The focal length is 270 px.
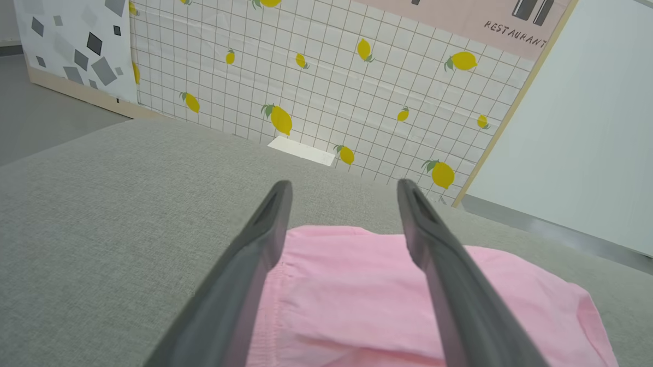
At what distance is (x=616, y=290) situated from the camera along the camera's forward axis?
13.37 inches

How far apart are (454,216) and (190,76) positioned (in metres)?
0.952

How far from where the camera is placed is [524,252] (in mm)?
364

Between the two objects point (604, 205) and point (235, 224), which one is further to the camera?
point (604, 205)

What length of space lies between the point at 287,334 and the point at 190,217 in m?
0.149

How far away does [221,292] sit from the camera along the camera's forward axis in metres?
0.065

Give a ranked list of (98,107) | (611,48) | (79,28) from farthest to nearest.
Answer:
(98,107) → (79,28) → (611,48)

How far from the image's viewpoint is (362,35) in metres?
0.738

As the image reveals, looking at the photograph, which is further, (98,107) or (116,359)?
(98,107)

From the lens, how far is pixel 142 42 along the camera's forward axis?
88.8 centimetres

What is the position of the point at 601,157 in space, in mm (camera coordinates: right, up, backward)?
(995, 90, -890)

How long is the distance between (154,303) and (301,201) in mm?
176

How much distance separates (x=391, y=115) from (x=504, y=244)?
0.562 meters

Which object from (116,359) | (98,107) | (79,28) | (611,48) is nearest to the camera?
(116,359)

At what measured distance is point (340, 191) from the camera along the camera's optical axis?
1.223 ft

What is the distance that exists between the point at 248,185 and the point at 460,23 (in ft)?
2.356

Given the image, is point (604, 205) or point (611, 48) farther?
point (604, 205)

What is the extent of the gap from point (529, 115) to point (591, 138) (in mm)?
238

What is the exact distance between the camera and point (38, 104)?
1.014 m

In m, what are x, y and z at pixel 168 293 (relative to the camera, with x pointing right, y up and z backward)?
(-0.118, -0.082, -0.203)

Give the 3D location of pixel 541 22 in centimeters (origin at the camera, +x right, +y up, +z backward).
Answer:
(56.3, 42.2, -63.3)

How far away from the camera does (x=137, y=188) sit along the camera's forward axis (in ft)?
0.933

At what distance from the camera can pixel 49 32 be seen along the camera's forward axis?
948mm
